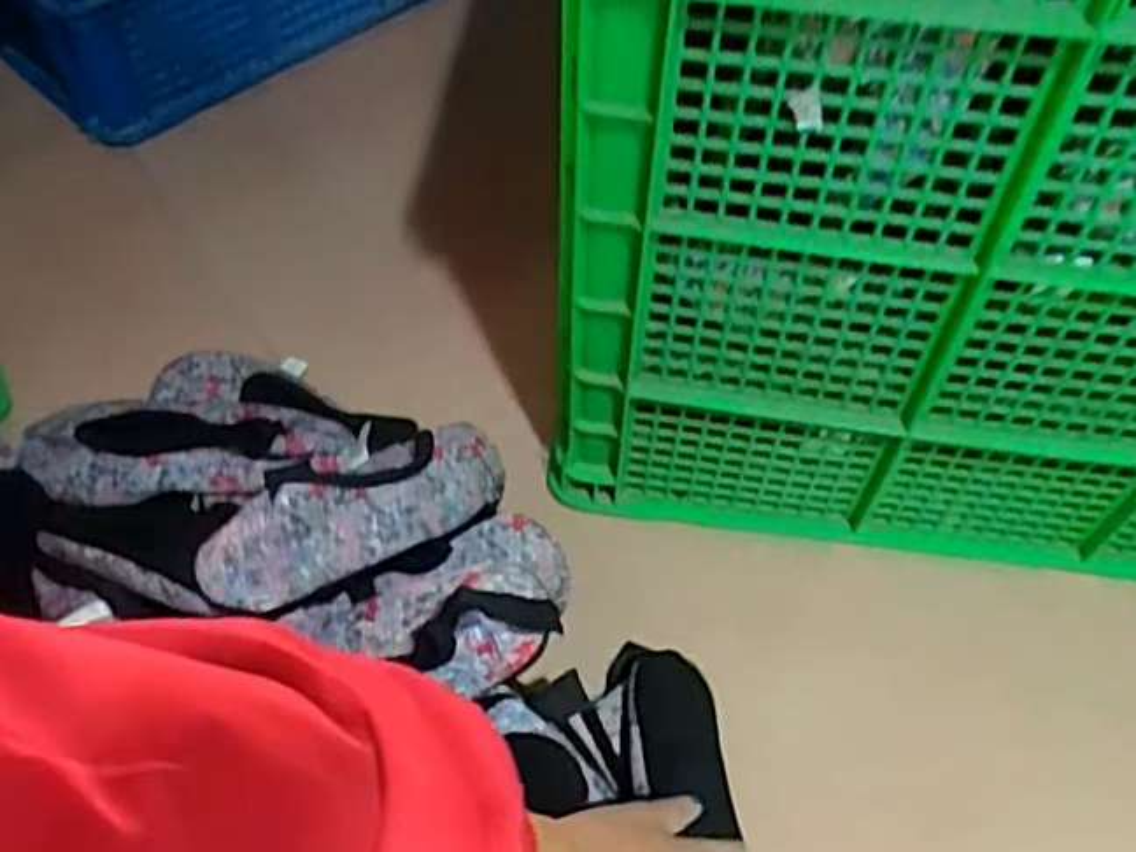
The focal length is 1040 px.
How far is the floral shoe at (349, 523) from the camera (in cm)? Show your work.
Opposite edges: (197, 583), (496, 449)
Real size across the view ≈ 19.8 cm
Apparent size = √((496 − 197)² + (583 − 449)²) = 328 px
Depth = focal length × real size ÷ apparent size = 1040 × 19.8 ÷ 328 = 62.8 cm
